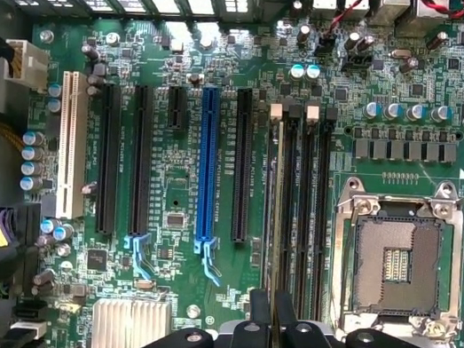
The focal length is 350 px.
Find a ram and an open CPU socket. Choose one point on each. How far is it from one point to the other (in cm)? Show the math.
Ram: pixel (272, 217), depth ≈ 21.2 cm
Open CPU socket: pixel (398, 265), depth ≈ 21.1 cm
Offset in the image plane ≈ 8.2 cm
Depth offset = 21.2 - 21.1 = 0.1 cm
Straight-line distance = √(offset in the image plane² + depth offset²) = √(8.2² + 0.1²) = 8.2 cm
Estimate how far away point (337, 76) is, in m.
0.214
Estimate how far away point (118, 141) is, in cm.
21.6
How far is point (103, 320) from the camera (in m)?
0.207
